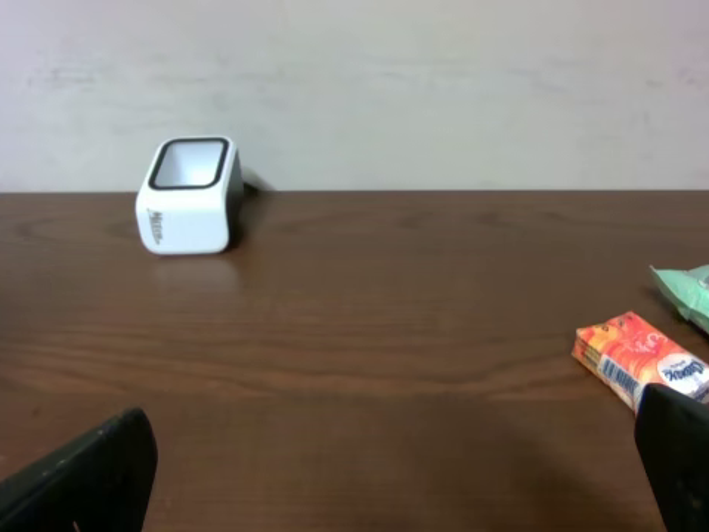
### Which one's nearer, the spot at (525, 98) or the spot at (597, 282)?
spot at (597, 282)

### Give the depth of the spot at (333, 226) relative to the camera. In centimeters, please. A rough figure will do. Just the number.
53

### For this image, is the camera closer to the spot at (81, 68) or not, when compared with the spot at (296, 259)?
no

### What's the depth of the spot at (627, 144) in this frame (centimeters)? A rough figure will do. Just the number.
55

